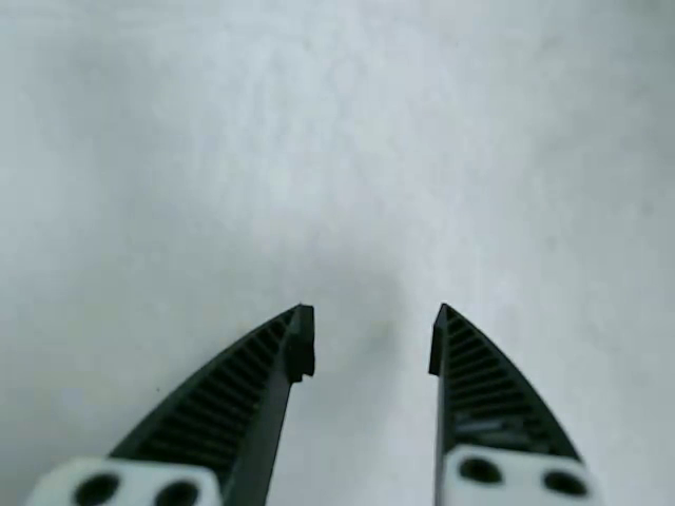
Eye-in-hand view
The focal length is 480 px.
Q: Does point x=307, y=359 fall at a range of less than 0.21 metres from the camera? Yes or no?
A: Yes.
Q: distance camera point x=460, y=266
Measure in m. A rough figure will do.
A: Approximately 0.15 metres.
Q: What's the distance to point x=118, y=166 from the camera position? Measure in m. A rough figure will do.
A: Approximately 0.16 metres.
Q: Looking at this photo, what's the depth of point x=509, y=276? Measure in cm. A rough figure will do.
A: Approximately 14 centimetres.
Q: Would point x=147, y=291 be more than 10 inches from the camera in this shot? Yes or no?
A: No.
